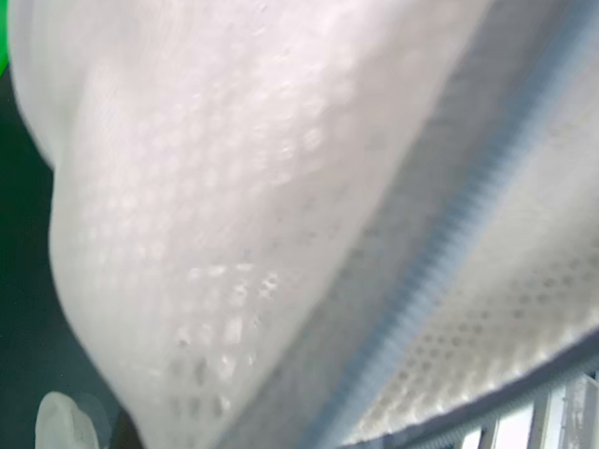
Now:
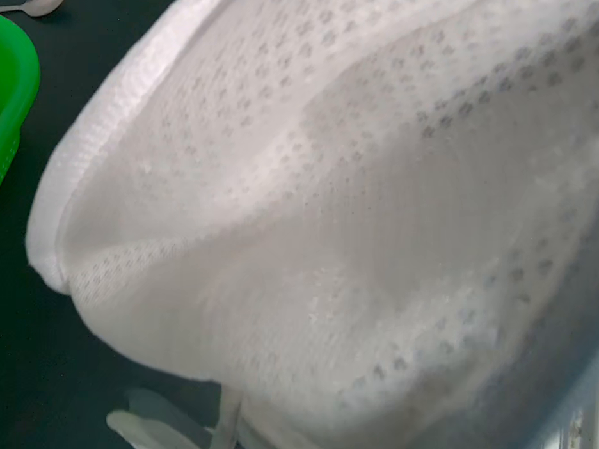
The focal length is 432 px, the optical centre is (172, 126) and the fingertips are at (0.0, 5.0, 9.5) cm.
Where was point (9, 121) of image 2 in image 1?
out of view
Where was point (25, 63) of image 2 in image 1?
[0, 17]
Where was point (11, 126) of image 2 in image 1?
out of view
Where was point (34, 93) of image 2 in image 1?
[8, 54]
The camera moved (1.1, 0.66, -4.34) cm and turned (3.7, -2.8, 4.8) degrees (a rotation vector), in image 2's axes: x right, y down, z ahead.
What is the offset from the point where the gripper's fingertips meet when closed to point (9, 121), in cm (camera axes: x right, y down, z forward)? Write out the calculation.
In image 1: out of view, so can't triangulate
Estimated depth ≈ 29.3 cm
Right of the camera = (x - centre x) × depth / focal length = (9 - 172) × 29.3 / 432 = -11.1 cm
Down from the camera = (y - centre y) × depth / focal length = (121 - 126) × 29.3 / 432 = -0.3 cm
From the fingertips = (right, down, depth) - fingertips = (-11.1, -0.3, 29.3) - (0.0, 5.0, 9.5) = (-11.1, -5.3, 19.8) cm
If I closed now, would that point be between the fingertips? no
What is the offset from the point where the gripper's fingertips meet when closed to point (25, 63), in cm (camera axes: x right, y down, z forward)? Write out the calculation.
In image 1: (0, 17)
Lens distortion: small
Corrected for the turn = (0, 17) rotated by (-3.7, 2.8, -4.8) degrees = (19, 61)
Parallax in x = 19 - 25 = -6 px, too small to triangulate
Estimated depth ≈ 31.7 cm
Right of the camera ≈ -10.8 cm
Down from the camera ≈ -4.3 cm
From the fingertips = (right, down, depth) - fingertips = (-10.8, -4.3, 31.7) - (0.0, 5.0, 9.5) = (-10.8, -9.3, 22.2) cm
If I closed now, would that point be between the fingertips? no
